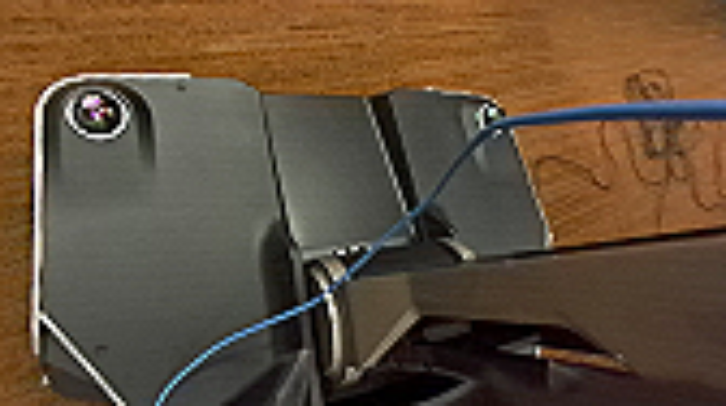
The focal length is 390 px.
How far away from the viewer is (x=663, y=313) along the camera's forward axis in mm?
151

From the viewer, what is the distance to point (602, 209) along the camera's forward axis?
109.9 centimetres

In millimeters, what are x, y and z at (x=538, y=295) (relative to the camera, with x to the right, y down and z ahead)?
(84, 44, 188)

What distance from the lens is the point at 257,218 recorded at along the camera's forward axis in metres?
0.43

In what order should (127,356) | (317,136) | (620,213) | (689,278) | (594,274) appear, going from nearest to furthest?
(689,278) → (594,274) → (127,356) → (317,136) → (620,213)

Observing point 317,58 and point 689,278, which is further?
point 317,58

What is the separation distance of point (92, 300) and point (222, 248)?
121 mm

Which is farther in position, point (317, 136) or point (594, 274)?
point (317, 136)

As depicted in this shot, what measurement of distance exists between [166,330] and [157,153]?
0.18 metres

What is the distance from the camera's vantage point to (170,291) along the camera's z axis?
387 mm

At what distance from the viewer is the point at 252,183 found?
446 mm

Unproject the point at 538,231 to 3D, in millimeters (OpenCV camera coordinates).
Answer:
(279, 45, 624)

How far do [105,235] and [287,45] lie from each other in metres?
0.52

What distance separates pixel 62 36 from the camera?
0.65 meters

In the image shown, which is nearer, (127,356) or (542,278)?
(542,278)

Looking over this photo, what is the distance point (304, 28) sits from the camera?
78.9cm

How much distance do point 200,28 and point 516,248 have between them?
2.321ft

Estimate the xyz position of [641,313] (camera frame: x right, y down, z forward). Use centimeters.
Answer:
(11.2, 4.4, 15.7)

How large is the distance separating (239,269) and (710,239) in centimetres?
37.5

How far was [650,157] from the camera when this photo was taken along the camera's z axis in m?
1.24

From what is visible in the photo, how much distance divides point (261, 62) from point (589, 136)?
0.99m

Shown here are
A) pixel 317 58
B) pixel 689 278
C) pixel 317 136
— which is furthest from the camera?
pixel 317 58

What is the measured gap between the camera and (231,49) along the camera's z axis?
0.76 metres
